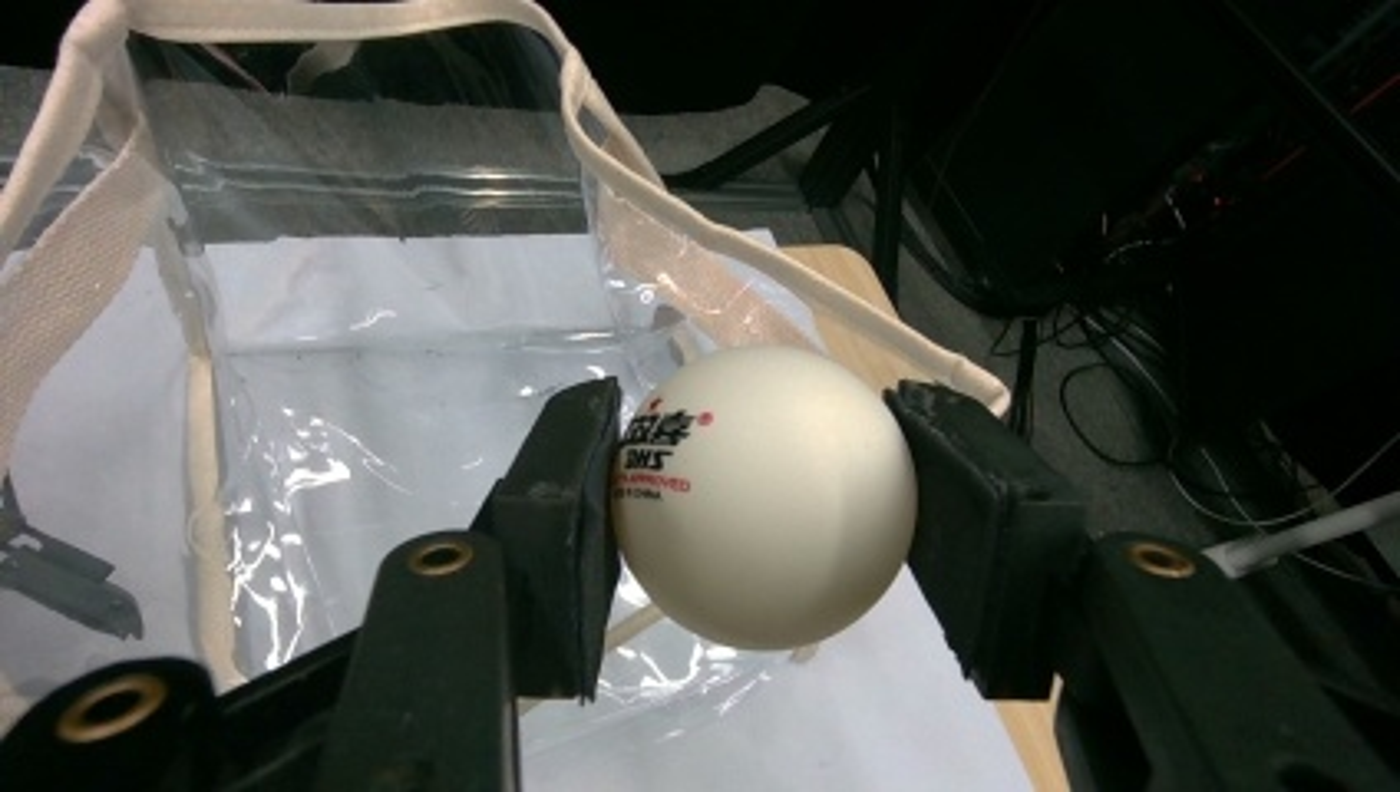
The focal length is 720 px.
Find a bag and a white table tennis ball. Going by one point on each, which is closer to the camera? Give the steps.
Bag: pixel (351, 239), depth ≈ 38.7 cm
White table tennis ball: pixel (764, 496), depth ≈ 8.0 cm
Compare the depths: 8.0 < 38.7
Closer to the camera: white table tennis ball
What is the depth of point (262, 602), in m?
0.286
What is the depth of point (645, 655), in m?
0.328
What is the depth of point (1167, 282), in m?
1.651
